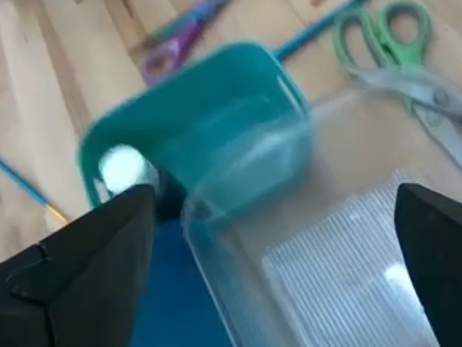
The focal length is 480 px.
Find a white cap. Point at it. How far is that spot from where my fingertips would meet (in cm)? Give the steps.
Where the fingertips would meet: pixel (278, 201), depth ≈ 11.0 cm
White cap: pixel (127, 172), depth ≈ 26.7 cm
Ahead = object depth - fingertip depth = 26.7 - 11.0 = 15.7 cm
Right of the fingertips ≈ -7.0 cm
Down from the fingertips ≈ 1.1 cm
Distance = sqrt(ahead^2 + right^2 + down^2) = sqrt(15.7^2 + (-7.0)^2 + 1.1^2) = 17.2 cm
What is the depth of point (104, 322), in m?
0.08
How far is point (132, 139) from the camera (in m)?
0.37
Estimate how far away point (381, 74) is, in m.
0.36
